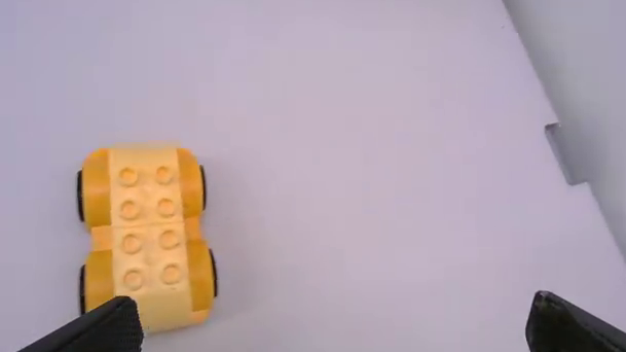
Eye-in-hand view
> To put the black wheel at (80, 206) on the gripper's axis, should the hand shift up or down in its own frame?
down
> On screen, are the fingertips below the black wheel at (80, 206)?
yes
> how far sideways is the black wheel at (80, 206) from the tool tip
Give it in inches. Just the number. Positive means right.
-5
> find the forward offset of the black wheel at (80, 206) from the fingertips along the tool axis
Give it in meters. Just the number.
0.10
